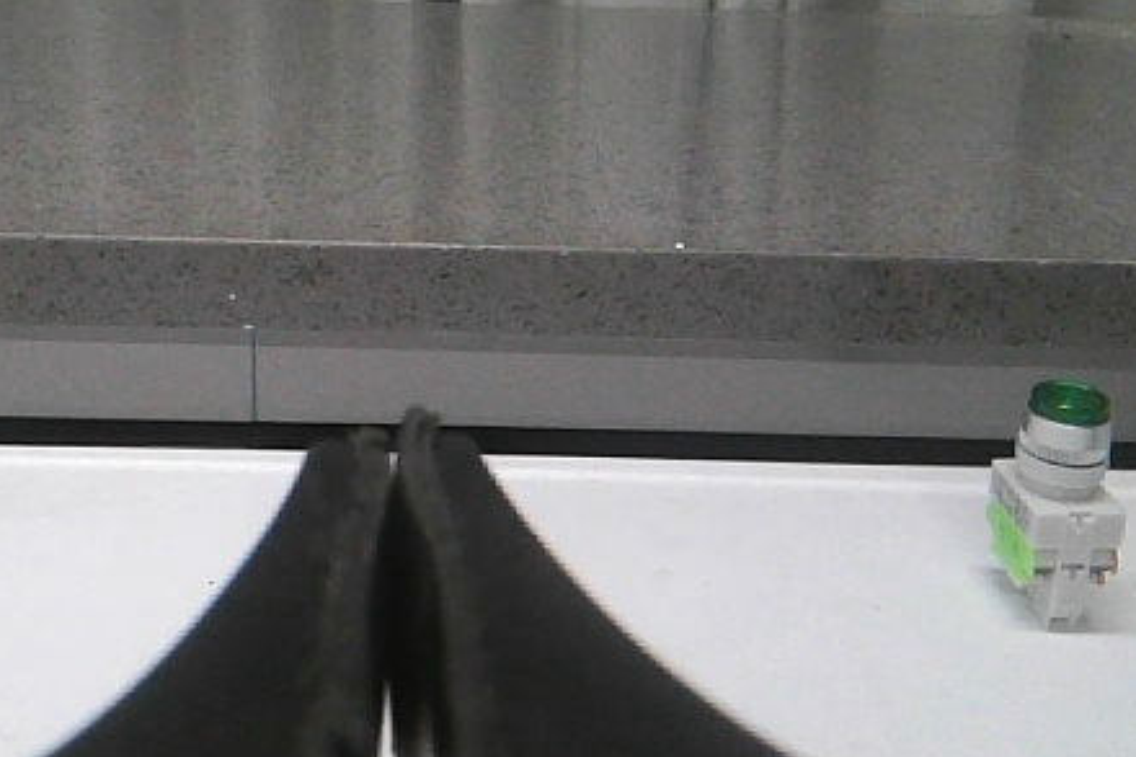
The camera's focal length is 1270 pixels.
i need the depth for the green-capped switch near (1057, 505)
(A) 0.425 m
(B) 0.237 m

(A)

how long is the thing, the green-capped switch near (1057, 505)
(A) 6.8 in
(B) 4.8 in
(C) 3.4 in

(C)

